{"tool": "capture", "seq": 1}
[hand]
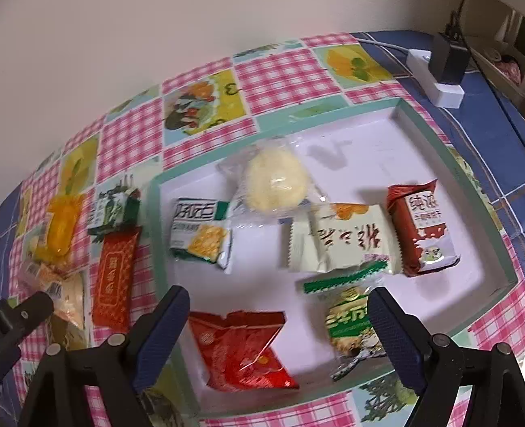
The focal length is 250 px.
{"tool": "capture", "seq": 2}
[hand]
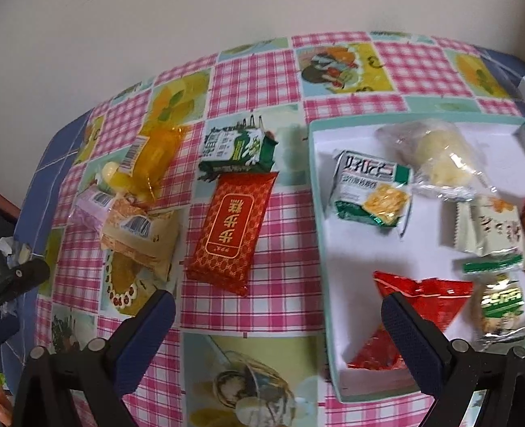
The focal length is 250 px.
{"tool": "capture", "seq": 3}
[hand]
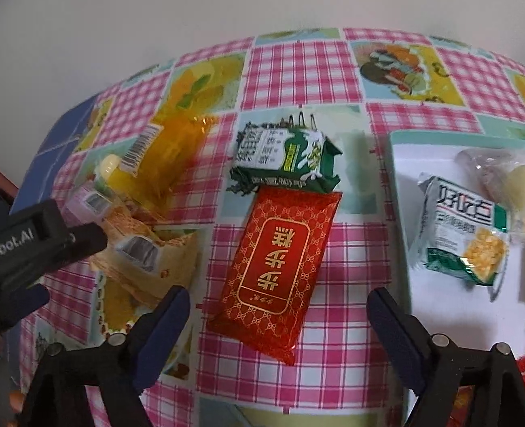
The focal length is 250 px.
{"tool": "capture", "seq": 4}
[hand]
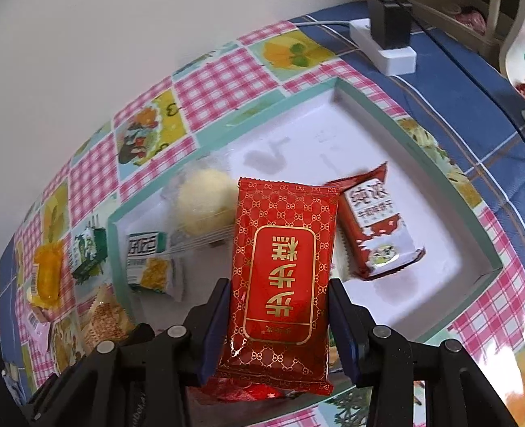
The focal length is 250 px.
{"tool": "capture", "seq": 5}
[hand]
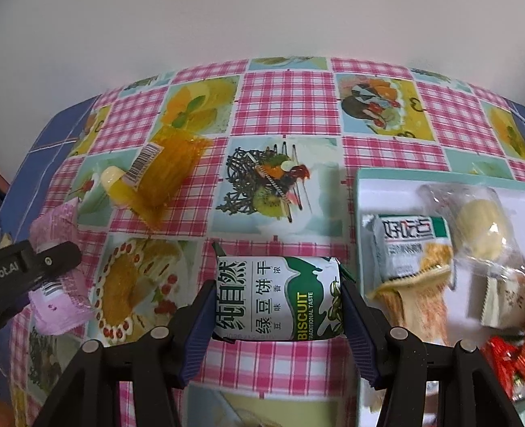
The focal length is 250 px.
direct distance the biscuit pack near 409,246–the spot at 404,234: 1.0 cm
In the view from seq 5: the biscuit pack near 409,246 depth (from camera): 15.3 cm
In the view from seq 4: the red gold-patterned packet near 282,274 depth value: 11.4 cm
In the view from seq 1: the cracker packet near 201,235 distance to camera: 19.8 cm
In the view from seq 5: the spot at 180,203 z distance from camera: 23.5 cm
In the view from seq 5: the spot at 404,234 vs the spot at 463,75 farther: the spot at 463,75
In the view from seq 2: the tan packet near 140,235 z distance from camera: 20.5 cm
